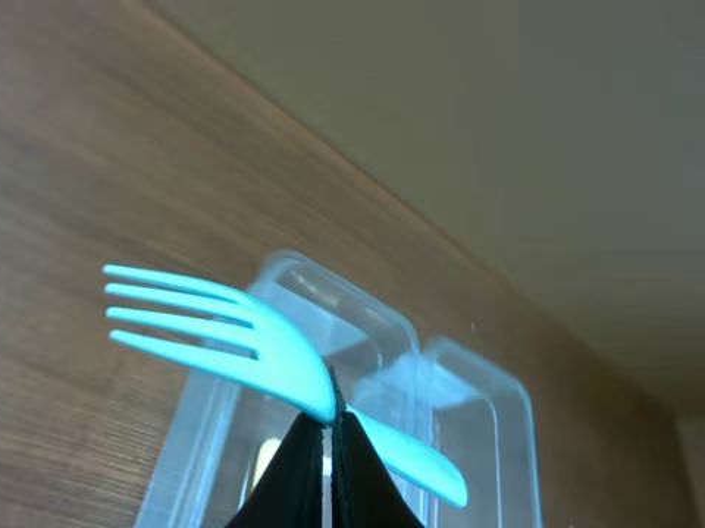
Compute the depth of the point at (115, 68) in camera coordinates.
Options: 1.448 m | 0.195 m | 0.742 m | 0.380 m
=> 0.380 m
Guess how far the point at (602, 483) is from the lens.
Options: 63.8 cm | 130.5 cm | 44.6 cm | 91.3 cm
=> 63.8 cm
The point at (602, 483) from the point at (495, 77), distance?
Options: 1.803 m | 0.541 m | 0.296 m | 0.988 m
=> 0.541 m
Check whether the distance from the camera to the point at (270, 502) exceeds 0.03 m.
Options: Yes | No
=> Yes
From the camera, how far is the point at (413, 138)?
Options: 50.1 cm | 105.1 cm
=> 50.1 cm
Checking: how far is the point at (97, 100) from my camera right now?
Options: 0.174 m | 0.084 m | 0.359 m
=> 0.359 m
